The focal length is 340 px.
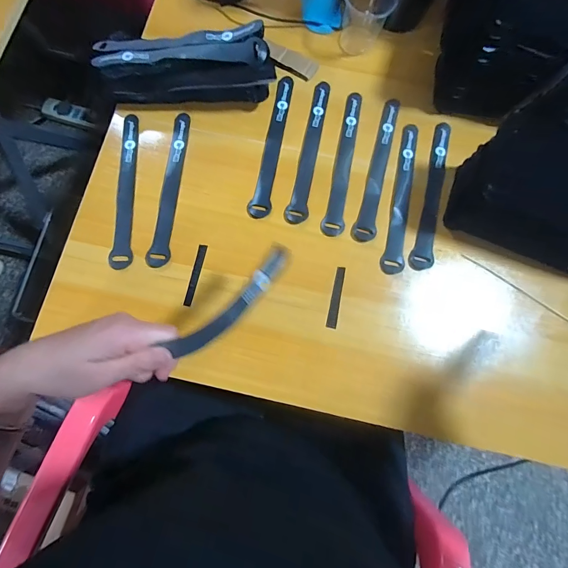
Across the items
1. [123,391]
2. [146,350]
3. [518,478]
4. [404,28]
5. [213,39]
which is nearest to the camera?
[146,350]

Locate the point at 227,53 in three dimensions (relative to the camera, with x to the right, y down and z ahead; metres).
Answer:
(-0.066, -0.269, 0.376)

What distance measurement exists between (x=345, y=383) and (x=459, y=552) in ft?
0.69

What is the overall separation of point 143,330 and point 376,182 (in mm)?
328

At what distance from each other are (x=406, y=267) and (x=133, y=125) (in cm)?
38.7

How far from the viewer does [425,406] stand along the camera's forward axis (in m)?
0.40

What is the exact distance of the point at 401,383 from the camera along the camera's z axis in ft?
1.29

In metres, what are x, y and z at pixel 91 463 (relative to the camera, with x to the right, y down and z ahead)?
(-0.241, 0.223, 0.424)

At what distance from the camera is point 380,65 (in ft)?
1.56

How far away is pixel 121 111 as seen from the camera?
0.42m

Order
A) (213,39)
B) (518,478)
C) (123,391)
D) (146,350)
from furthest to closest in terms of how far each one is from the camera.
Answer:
(518,478)
(123,391)
(213,39)
(146,350)

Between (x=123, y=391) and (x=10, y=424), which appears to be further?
(x=123, y=391)

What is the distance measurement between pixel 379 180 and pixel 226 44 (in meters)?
0.24

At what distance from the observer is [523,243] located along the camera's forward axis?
1.444 ft

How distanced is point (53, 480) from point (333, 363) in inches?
12.52

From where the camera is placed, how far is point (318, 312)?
15.61 inches

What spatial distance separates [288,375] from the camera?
15.51 inches

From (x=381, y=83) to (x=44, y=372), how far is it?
517mm

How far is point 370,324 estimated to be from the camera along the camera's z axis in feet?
1.29

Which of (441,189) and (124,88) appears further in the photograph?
(441,189)

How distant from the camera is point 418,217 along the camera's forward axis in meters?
0.43

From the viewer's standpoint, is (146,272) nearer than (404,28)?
Yes

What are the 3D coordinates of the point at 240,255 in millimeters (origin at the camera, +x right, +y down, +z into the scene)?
(-52, -34, 398)
